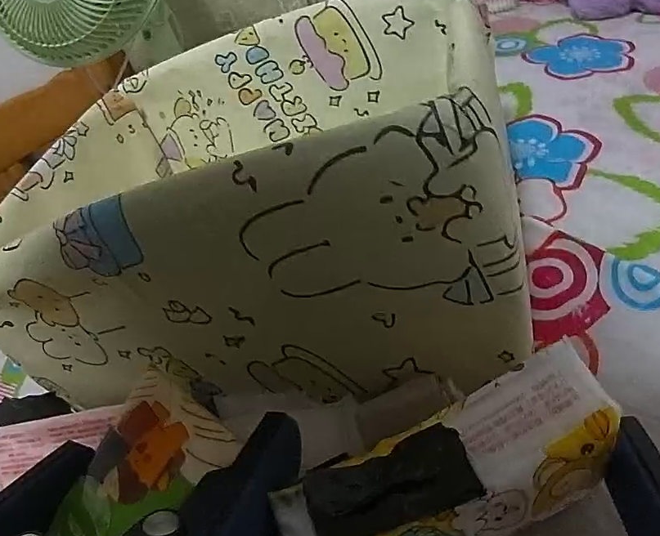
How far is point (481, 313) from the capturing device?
0.119 meters

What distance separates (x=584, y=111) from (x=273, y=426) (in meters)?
0.242

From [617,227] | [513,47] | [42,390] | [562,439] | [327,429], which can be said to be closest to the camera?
[562,439]

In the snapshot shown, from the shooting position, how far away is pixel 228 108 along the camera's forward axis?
24.9 centimetres

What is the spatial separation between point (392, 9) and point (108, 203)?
156 millimetres

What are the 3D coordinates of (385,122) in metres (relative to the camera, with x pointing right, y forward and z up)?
(0.010, 0.091, 0.027)

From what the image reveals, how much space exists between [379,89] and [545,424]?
0.184 meters

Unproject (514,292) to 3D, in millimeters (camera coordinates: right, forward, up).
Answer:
(43, 114, -6)

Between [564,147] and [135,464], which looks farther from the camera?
[564,147]

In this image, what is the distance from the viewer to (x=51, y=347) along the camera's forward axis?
15.7cm

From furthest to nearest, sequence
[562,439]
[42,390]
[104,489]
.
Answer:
[42,390] > [104,489] > [562,439]

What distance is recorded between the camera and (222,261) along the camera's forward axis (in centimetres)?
11.7

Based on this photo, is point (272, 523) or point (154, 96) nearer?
point (272, 523)

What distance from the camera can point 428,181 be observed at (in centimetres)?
9.5

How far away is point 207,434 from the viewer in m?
0.122

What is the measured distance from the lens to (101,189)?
0.765 ft

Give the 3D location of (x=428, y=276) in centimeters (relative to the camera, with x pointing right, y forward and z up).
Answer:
(2.2, 11.2, -0.2)

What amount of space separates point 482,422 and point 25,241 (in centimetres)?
12.7

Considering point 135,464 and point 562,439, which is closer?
point 562,439

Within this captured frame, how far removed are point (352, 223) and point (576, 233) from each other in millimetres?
122

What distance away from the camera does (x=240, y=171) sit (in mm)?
100

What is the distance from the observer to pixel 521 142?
0.244 meters

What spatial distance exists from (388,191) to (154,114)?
21.1 cm
